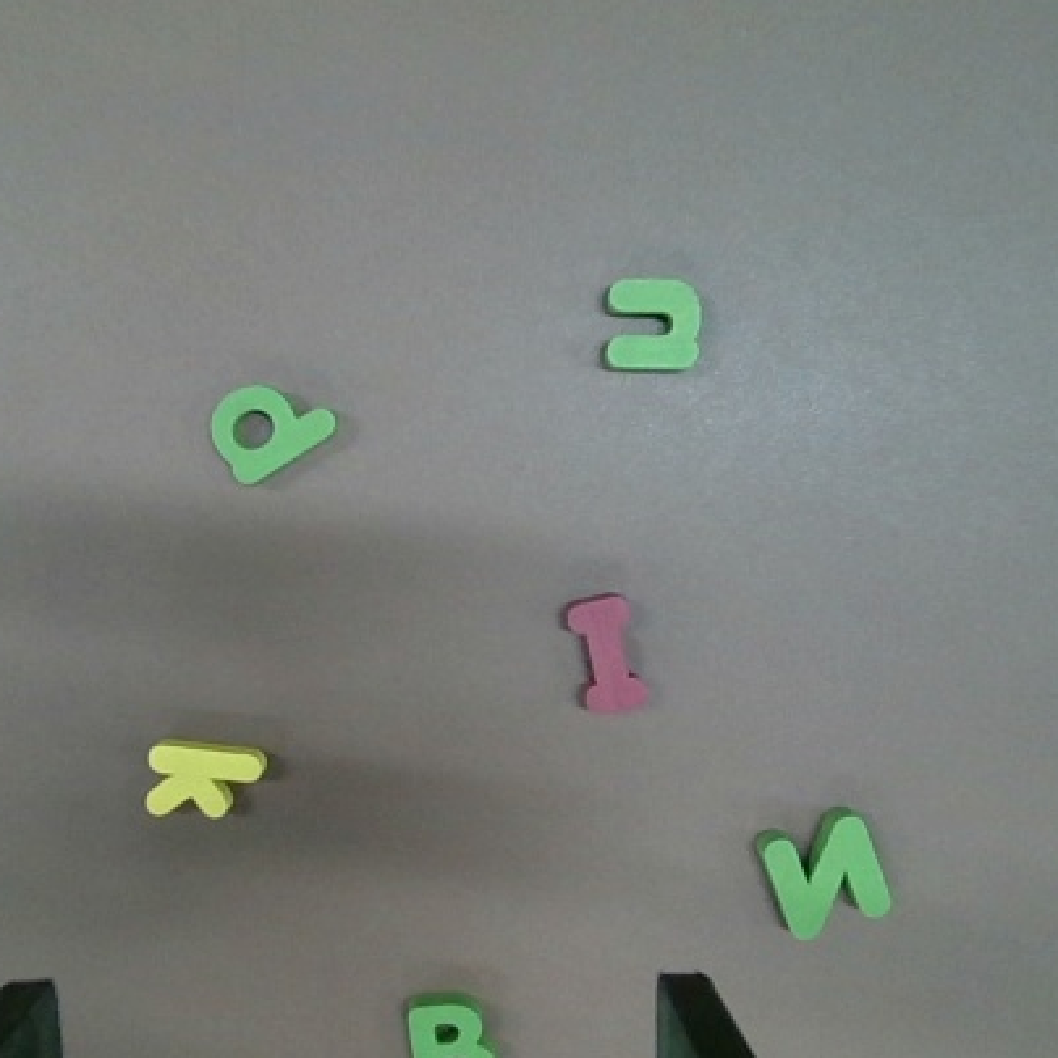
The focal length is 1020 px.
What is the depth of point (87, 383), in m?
0.289
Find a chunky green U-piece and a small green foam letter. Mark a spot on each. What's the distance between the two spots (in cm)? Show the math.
Chunky green U-piece: at (669, 299), depth ~ 26.7 cm
Small green foam letter: at (844, 849), depth ~ 28.4 cm
Offset across the image ~ 15.9 cm
Depth offset = 28.4 - 26.7 = 1.7 cm
Distance = sqrt(offset across the image**2 + depth offset**2) = sqrt(15.9**2 + 1.7**2) = 16.0 cm
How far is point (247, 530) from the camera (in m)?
0.292
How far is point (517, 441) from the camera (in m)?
0.282
